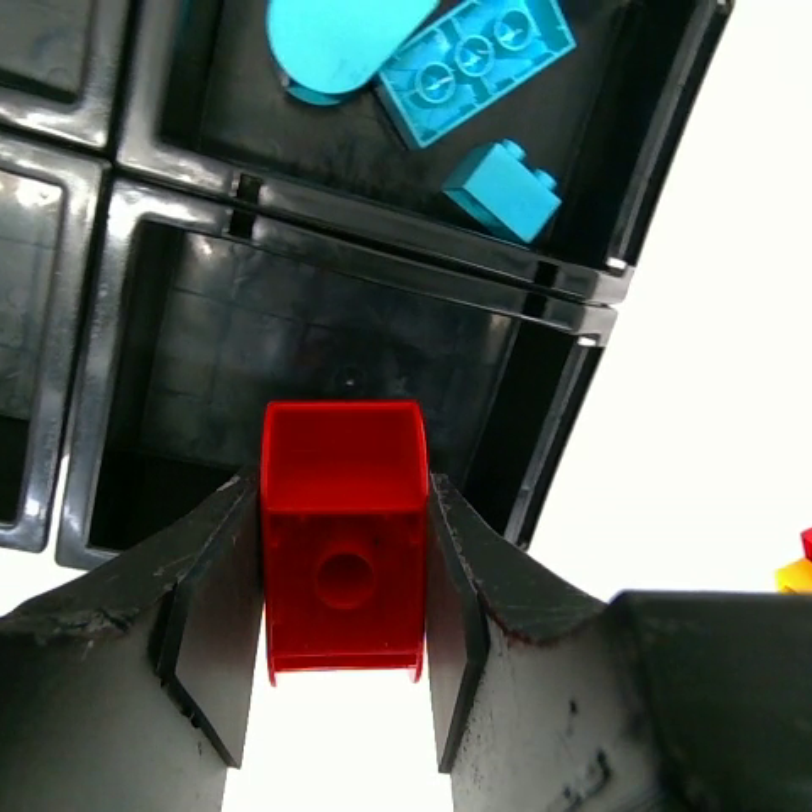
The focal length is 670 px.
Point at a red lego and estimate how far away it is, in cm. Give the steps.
Location: (344, 482)
Edges: (345, 403), (345, 667)
Apparent span = 667 − 403 = 264 px
Real span ≈ 5.5 cm
Distance = focal length × real span / apparent span = 670 × 5.5 / 264 = 14.0 cm
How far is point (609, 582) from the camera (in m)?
0.335
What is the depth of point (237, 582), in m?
0.114
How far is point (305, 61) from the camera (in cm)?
20.9
